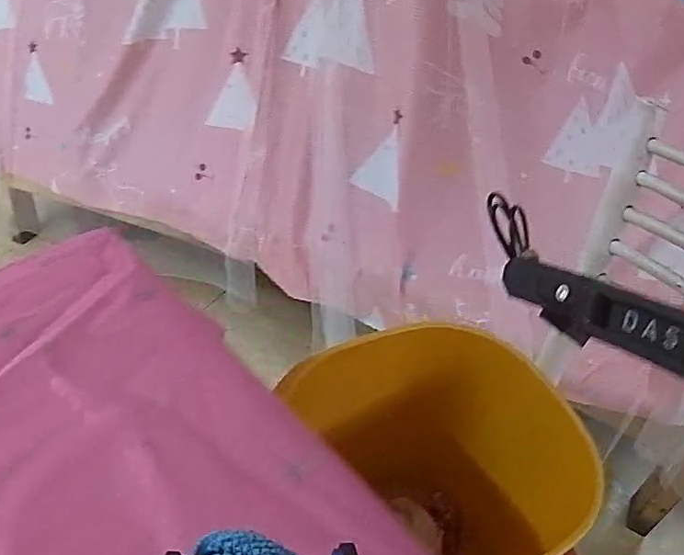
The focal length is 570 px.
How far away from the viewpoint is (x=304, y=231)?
1.101 m

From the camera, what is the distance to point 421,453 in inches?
20.73

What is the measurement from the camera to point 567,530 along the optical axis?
1.213 ft

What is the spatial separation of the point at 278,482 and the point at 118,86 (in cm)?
121.5

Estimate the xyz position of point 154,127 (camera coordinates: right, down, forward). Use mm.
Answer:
(-400, -355, 1197)

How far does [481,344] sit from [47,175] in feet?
4.417

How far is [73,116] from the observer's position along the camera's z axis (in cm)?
126.4

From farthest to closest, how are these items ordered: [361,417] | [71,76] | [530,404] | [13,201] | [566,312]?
[13,201]
[71,76]
[361,417]
[530,404]
[566,312]

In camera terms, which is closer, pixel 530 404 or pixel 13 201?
pixel 530 404

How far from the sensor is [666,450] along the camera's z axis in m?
0.883

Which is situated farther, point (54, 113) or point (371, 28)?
point (54, 113)

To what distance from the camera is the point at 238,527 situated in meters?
0.185

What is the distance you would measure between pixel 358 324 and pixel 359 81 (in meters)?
0.473

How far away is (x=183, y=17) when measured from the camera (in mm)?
1074

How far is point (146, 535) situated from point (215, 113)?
1.067 meters

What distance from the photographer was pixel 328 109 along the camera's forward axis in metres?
1.011

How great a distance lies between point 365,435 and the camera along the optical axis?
0.495 m

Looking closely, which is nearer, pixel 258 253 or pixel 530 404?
pixel 530 404

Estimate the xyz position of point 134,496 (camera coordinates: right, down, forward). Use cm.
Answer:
(-7.8, 8.1, 19.0)

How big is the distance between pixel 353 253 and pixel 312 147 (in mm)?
215

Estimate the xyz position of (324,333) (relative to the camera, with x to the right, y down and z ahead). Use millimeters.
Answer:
(-35, 113, 1143)

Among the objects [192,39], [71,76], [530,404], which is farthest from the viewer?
[71,76]

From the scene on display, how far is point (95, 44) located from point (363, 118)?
0.665m
